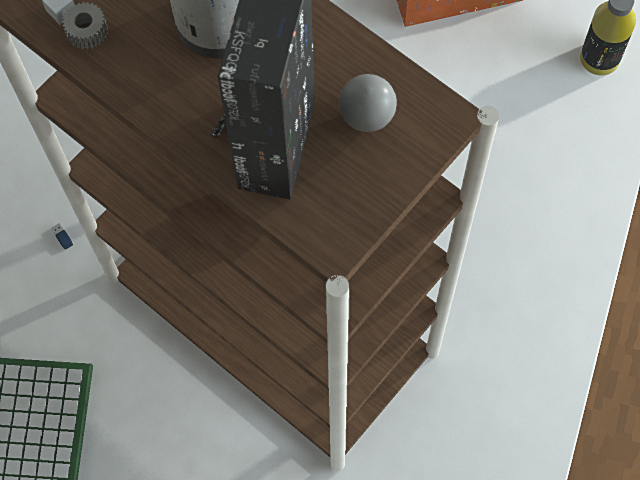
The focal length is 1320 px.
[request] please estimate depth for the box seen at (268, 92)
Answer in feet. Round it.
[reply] 3 feet
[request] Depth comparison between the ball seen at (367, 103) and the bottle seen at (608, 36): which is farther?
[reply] The bottle
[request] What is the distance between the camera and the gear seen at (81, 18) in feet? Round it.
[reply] 3 feet
